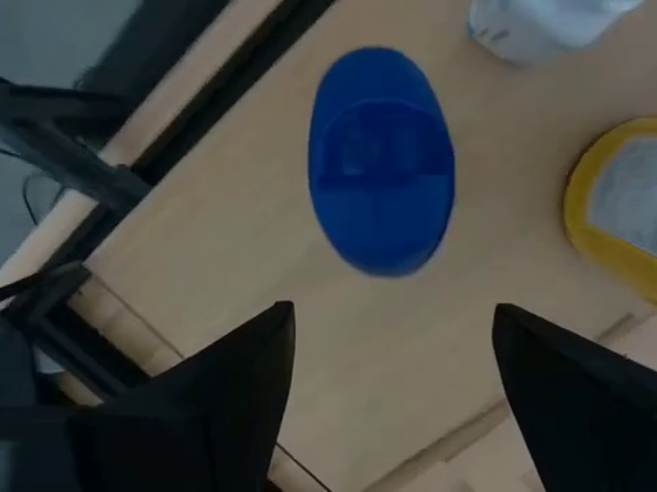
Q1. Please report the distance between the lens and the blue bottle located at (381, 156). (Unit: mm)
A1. 112 mm

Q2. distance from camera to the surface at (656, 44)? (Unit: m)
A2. 0.175 m

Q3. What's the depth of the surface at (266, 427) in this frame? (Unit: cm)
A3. 8.2 cm

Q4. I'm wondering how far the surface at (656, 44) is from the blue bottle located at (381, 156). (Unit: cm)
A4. 15.2 cm

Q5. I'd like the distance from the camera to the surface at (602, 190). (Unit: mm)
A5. 161 mm

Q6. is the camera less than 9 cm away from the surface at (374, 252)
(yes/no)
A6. no

